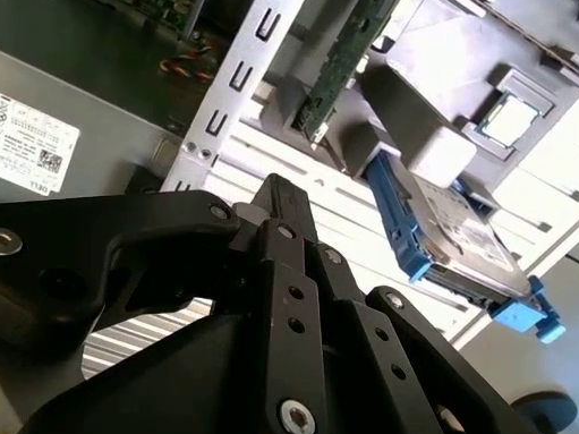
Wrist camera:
Of the pair the spot at pixel (508,36) and the spot at pixel (546,266), the one farther out is the spot at pixel (546,266).
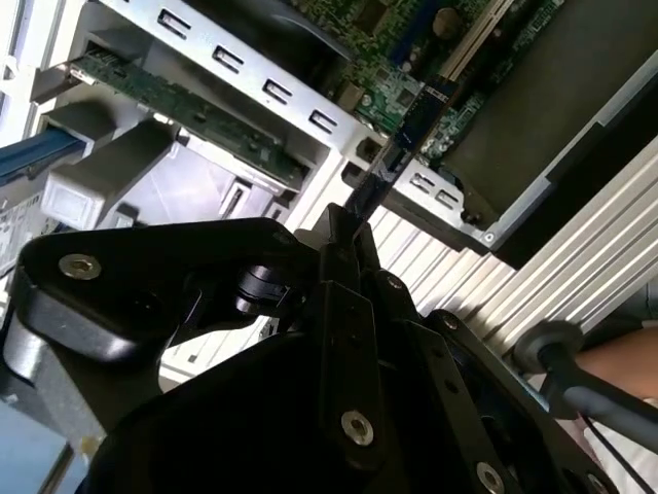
Of the pair the spot at pixel (178,63) and the spot at pixel (611,296), the one farther out is the spot at pixel (611,296).
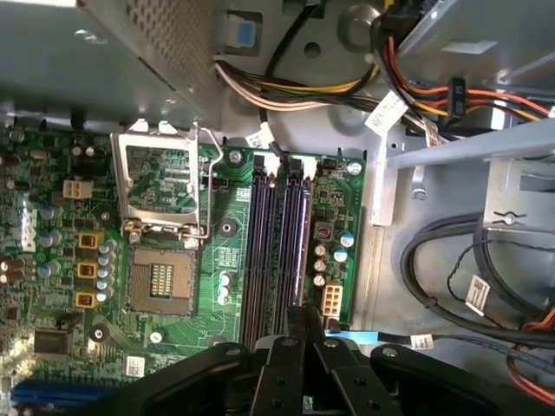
Of the pair the spot at pixel (101,83) and the spot at pixel (179,139), the one farther out is the spot at pixel (179,139).
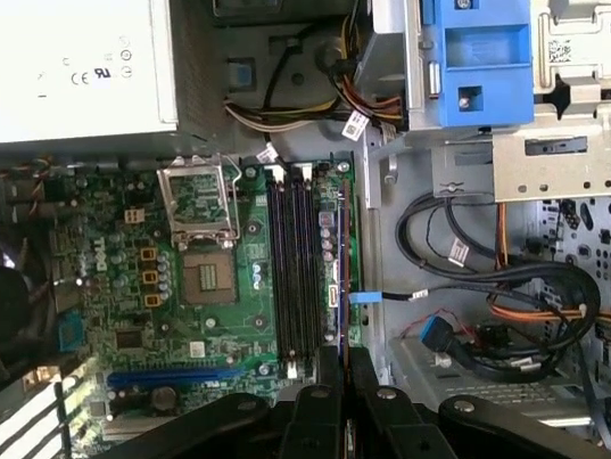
Of the pair the spot at pixel (145,130) and the spot at pixel (9,304), the one farther out is the spot at pixel (9,304).
